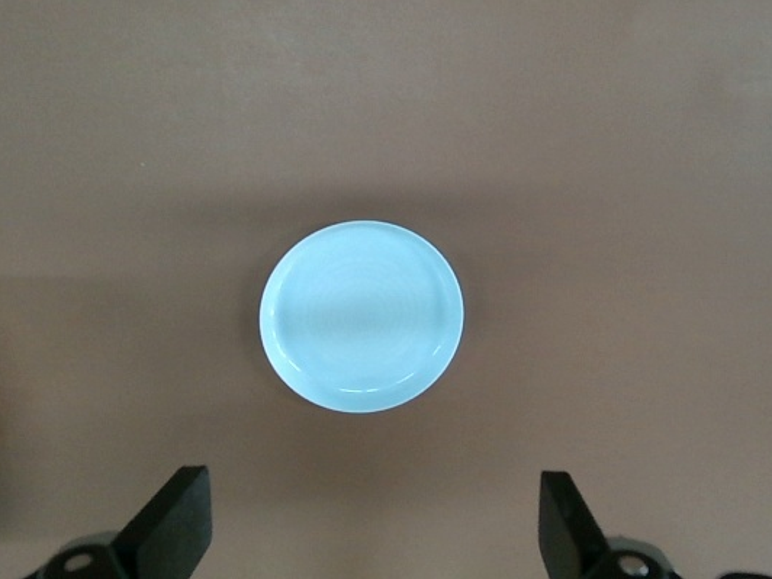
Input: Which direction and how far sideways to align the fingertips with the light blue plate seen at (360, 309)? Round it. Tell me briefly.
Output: Around 4cm to the left.
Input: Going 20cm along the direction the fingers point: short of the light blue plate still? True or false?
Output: true
